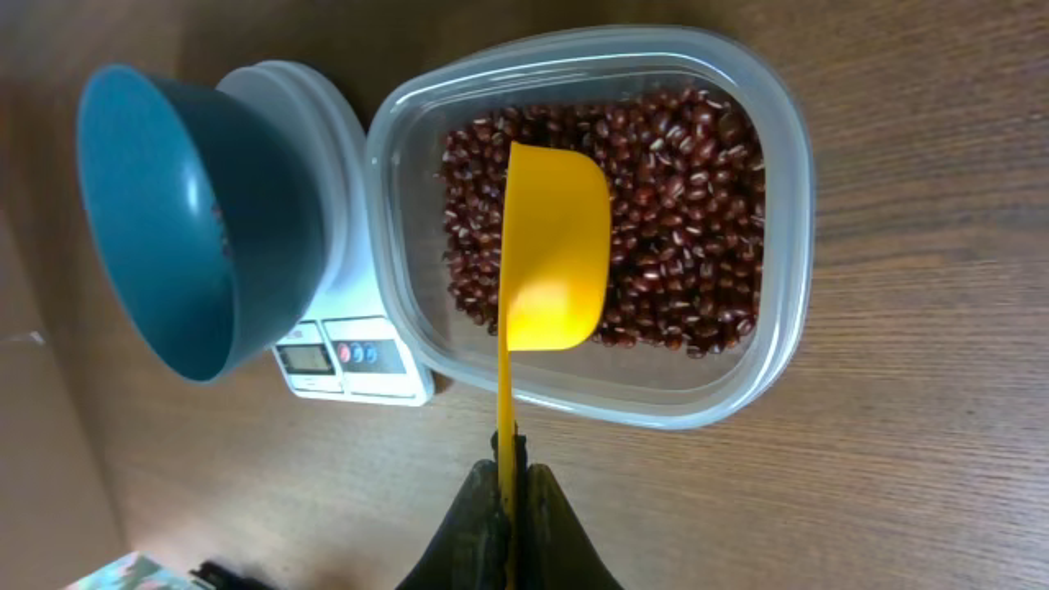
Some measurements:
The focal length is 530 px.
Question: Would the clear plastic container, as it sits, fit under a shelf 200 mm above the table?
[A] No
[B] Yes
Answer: B

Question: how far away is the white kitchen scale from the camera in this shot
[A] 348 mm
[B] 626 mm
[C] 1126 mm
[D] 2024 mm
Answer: A

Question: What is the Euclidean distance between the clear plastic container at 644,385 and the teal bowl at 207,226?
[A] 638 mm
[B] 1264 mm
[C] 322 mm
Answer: C

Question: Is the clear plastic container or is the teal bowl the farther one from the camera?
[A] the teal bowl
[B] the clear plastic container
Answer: A

